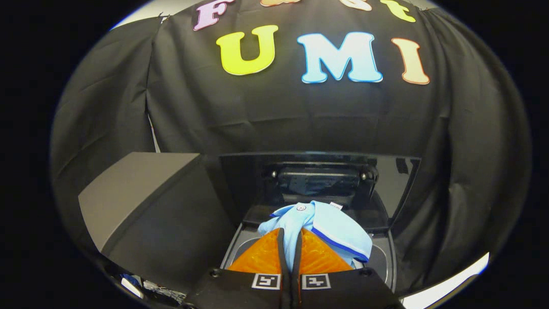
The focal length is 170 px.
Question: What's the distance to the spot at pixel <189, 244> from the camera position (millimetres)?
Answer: approximately 269 mm

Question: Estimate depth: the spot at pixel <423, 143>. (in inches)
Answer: approximately 23.1 in

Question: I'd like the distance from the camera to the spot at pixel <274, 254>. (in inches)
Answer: approximately 3.5 in

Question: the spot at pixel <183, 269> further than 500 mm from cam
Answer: no

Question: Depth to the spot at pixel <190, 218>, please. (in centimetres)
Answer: approximately 29.4 cm

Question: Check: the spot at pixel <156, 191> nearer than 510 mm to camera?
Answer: yes

